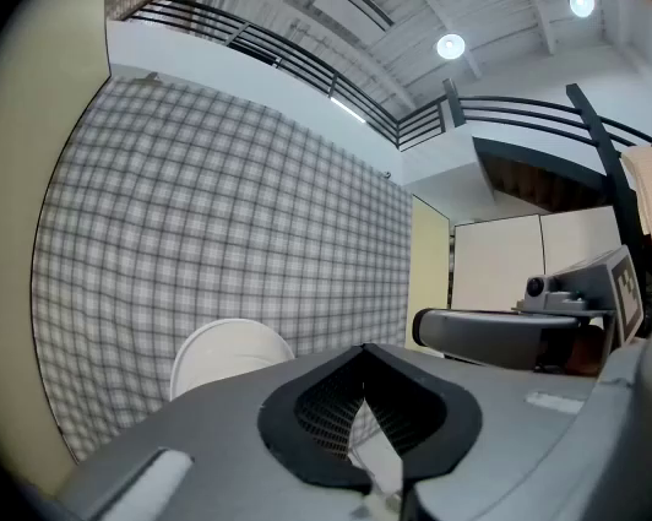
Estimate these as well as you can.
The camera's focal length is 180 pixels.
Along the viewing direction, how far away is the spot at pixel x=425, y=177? That's 1912 millimeters.
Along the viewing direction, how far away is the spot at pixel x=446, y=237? That's 1574 millimeters.
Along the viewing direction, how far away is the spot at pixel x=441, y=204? That's 2361 millimeters.
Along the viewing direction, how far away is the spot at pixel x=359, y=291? That's 914 millimeters.
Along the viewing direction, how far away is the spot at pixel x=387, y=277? That's 1040 millimeters.
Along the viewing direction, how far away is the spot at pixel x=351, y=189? That's 897 millimeters.
